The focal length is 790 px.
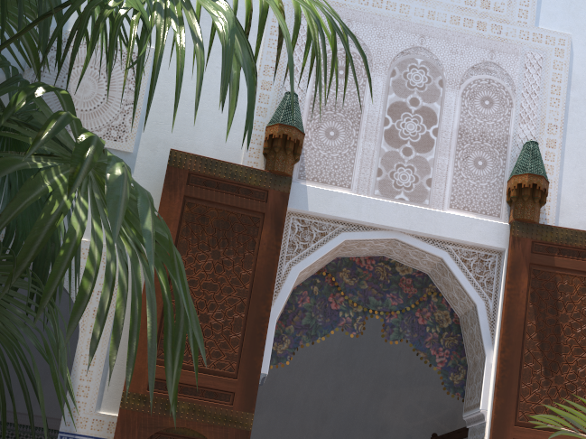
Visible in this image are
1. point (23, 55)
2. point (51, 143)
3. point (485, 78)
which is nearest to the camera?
point (51, 143)

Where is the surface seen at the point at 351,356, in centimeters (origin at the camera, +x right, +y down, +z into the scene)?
(48, 111, 642)

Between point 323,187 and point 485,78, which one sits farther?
point 485,78

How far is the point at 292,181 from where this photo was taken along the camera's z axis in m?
3.88

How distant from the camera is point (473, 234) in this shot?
3869 millimetres

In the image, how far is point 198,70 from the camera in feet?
7.73

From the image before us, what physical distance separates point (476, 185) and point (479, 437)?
124 cm

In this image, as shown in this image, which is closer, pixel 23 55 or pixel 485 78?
pixel 23 55

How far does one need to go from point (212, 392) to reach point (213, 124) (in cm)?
132

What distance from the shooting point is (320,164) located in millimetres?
3924

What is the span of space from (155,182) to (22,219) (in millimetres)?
647

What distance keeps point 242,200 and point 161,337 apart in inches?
29.2

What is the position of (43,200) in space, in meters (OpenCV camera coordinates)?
(-1.02, -0.07, 3.32)

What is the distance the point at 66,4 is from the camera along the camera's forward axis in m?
2.59

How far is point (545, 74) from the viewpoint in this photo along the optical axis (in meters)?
4.25

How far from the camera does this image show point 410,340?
3.95 meters

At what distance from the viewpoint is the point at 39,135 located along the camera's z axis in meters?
2.14

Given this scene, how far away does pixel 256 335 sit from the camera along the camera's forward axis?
11.5 feet

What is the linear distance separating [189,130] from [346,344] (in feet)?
10.0

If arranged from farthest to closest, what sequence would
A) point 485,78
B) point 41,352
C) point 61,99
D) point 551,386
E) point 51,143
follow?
point 485,78
point 551,386
point 41,352
point 51,143
point 61,99

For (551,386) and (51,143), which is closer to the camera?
(51,143)

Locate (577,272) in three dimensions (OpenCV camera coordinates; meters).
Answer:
(1.36, 0.25, 3.77)

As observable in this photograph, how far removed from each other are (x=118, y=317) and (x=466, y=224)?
6.05ft
